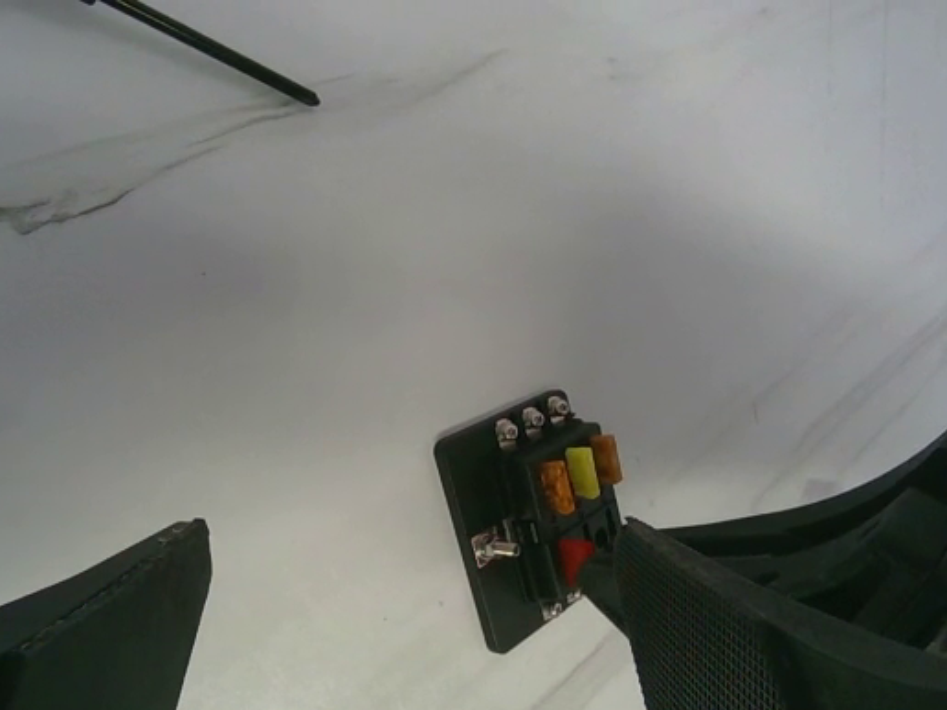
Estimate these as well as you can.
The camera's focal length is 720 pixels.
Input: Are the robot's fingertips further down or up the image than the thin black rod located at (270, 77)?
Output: Down.
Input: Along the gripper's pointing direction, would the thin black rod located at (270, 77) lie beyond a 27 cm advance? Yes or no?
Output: No.
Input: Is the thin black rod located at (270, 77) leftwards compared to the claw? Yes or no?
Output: Yes.
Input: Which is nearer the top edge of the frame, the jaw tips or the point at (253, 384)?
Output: The point at (253, 384).
